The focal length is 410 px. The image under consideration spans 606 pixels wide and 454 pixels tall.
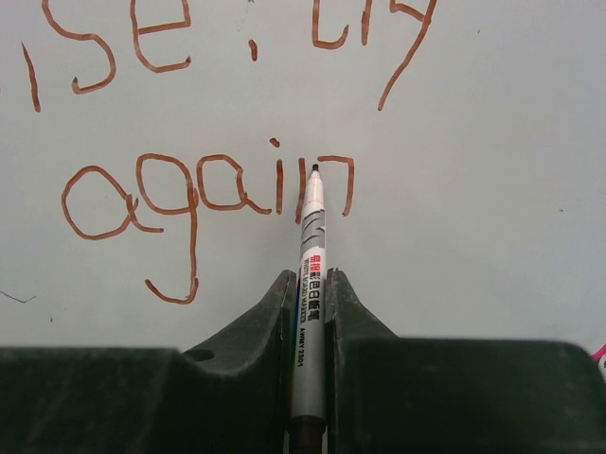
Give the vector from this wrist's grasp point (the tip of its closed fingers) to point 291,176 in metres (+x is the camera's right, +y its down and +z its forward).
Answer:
(-0.009, -0.045, 0.060)

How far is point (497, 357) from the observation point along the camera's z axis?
32 millimetres

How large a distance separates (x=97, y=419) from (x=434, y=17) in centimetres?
18.8

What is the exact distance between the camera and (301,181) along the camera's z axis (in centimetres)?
21.0

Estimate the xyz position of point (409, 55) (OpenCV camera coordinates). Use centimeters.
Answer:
(4.7, -7.6, 17.9)

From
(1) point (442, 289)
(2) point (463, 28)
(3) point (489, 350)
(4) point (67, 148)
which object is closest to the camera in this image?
(3) point (489, 350)

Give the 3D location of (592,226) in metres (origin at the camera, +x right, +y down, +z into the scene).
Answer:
(0.152, 0.000, 0.204)

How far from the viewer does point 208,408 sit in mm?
50

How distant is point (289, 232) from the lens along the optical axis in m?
0.221

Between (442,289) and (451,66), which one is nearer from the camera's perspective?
(451,66)

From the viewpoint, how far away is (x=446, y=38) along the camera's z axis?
0.571 feet

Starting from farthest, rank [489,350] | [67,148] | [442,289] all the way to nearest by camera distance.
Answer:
[442,289] > [67,148] > [489,350]

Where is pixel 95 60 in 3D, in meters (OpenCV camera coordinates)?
(-0.088, -0.071, 0.182)

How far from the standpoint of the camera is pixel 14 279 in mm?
228

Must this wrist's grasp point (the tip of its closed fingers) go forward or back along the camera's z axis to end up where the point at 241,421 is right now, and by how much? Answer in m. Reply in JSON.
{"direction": "back", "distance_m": 0.093}

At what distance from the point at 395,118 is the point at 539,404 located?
0.579ft

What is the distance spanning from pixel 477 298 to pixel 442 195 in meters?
0.070

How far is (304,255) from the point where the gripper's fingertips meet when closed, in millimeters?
10

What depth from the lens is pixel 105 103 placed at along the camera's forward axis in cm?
19.0

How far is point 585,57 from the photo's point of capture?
170 mm

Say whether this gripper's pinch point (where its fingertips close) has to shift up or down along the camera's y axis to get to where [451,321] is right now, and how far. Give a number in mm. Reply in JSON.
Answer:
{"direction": "down", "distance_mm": 38}

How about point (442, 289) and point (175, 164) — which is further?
point (442, 289)

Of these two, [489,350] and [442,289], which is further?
[442,289]

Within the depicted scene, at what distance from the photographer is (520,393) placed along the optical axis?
0.030 metres

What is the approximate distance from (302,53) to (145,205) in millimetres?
107

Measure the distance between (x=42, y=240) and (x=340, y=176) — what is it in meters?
0.156

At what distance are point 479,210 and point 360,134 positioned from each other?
0.243 ft
